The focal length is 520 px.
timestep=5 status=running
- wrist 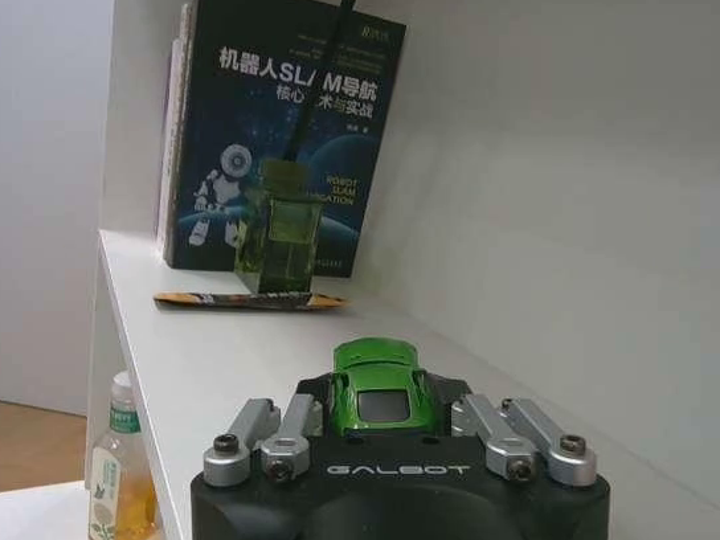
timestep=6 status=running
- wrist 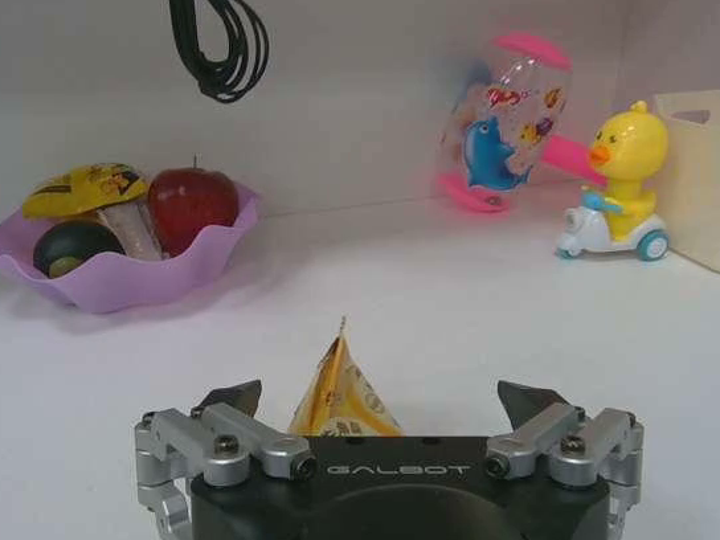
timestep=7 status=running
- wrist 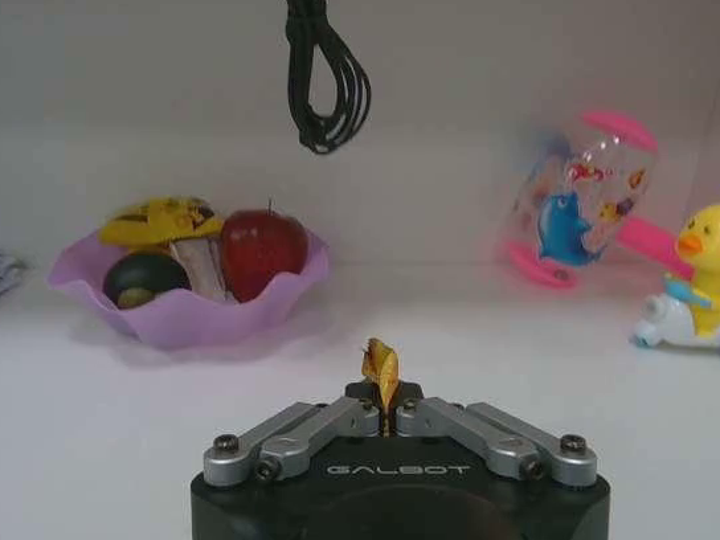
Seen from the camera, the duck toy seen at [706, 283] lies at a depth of 396 mm.
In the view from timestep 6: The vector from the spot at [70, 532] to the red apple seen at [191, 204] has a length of 256 mm.
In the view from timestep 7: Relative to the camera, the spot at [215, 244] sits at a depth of 429 mm.
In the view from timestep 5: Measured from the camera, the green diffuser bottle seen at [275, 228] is 423 mm away.
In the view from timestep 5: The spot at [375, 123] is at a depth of 512 mm.
